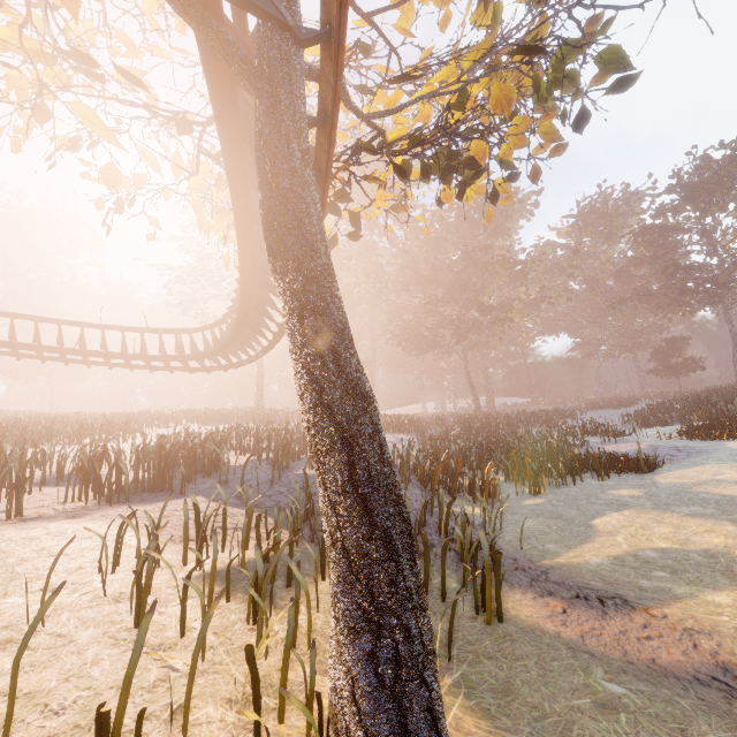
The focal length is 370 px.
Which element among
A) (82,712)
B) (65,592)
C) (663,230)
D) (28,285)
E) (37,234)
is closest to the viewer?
(82,712)

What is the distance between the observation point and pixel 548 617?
4617 mm

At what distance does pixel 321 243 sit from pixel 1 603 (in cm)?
585

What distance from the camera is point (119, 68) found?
5906mm

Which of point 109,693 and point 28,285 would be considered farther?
point 28,285

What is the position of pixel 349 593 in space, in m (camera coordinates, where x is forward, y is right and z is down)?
(2.58, -0.13, 1.58)

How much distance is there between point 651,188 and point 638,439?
59927 mm

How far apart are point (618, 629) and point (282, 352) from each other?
65154 millimetres

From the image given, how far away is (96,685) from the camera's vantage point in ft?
11.1

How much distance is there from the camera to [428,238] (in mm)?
46469

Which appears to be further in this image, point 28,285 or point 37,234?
point 37,234

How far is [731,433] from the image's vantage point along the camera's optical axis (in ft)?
50.9

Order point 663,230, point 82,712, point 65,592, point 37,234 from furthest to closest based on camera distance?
1. point 37,234
2. point 663,230
3. point 65,592
4. point 82,712

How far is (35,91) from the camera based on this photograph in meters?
6.99

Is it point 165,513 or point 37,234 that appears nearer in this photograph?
point 165,513

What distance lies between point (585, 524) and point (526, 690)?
5717mm

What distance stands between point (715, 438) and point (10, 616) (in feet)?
71.9

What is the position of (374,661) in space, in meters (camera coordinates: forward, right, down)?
(2.42, 0.04, 1.92)

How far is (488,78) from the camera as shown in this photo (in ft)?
28.2

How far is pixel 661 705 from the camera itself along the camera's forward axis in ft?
10.8

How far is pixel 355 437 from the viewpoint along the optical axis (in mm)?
2893

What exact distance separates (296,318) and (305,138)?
1826 mm

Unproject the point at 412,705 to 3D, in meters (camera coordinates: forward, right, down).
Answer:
(2.35, 0.28, 2.15)
